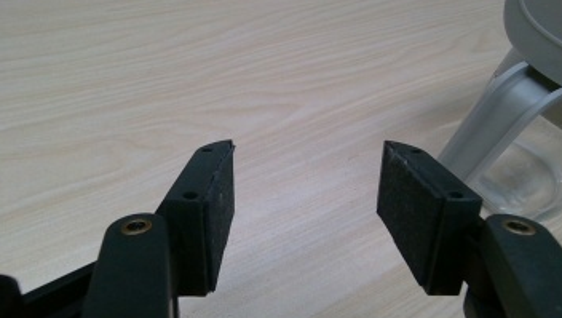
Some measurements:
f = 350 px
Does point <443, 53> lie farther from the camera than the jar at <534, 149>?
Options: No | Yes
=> Yes
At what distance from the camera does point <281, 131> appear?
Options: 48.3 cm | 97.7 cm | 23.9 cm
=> 23.9 cm
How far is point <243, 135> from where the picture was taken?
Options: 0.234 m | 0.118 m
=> 0.234 m
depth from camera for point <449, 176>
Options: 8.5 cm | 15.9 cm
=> 8.5 cm
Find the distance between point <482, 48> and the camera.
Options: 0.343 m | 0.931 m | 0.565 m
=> 0.343 m
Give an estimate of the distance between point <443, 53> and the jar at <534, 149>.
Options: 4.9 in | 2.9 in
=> 4.9 in
